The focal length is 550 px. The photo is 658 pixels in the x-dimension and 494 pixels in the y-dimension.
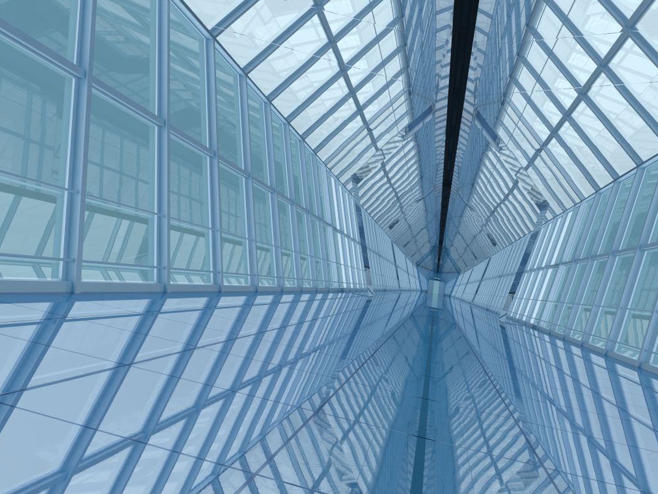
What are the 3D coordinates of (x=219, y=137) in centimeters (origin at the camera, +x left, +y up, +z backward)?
(672, 649, -3344)

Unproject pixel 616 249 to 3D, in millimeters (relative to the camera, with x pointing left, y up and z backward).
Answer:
(-7066, -27, -14241)

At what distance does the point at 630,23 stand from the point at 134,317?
6.05 meters

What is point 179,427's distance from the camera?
2308 mm

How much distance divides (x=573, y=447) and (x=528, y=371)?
329 cm

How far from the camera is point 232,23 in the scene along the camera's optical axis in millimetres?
8800

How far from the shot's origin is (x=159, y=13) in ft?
26.5

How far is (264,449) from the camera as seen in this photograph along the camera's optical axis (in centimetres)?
225

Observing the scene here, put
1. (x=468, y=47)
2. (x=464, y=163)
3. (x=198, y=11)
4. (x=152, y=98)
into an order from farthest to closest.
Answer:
(x=152, y=98), (x=464, y=163), (x=198, y=11), (x=468, y=47)

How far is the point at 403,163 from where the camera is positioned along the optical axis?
15.6 m

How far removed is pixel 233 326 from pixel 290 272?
2351 cm

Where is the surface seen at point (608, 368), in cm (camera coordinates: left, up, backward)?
(-404, -166, -889)

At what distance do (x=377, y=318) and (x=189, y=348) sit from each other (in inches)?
265

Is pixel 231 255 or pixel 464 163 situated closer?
pixel 464 163

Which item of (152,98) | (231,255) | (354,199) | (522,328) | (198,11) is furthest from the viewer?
(152,98)

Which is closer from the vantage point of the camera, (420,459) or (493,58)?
(420,459)

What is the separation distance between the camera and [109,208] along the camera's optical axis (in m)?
36.6

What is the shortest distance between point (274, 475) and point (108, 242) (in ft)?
120

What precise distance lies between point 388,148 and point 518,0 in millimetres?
8900

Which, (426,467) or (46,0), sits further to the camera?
(46,0)

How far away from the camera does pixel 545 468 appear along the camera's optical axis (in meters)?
2.75

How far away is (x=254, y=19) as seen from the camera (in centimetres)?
823

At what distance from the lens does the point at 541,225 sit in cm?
2081
